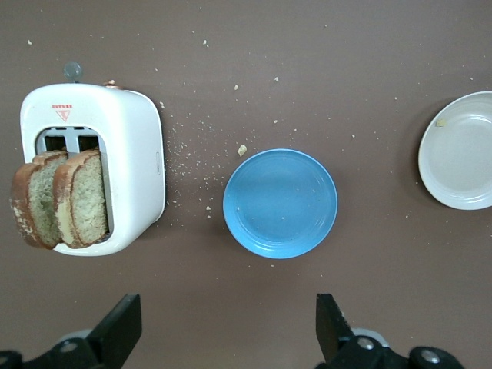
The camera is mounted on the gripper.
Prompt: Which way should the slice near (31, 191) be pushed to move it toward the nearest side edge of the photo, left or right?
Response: left

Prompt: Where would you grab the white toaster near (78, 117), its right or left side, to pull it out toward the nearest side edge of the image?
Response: left

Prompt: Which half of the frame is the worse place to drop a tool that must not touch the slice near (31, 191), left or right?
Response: left

